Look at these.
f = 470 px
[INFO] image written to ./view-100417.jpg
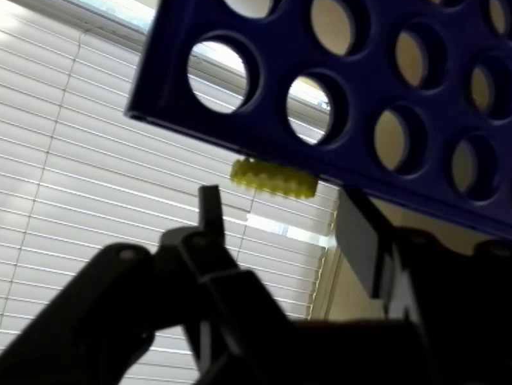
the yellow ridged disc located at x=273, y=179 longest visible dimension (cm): 3
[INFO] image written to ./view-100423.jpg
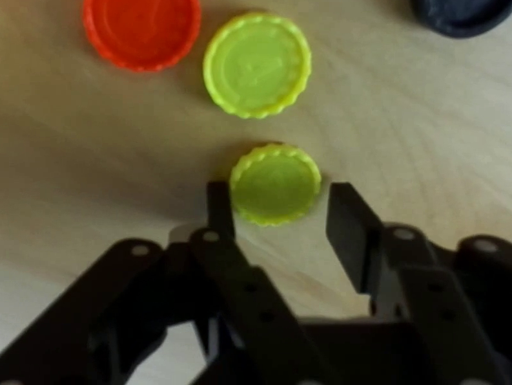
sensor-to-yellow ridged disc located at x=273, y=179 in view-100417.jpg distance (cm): 16
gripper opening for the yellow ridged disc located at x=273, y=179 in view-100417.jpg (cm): 1
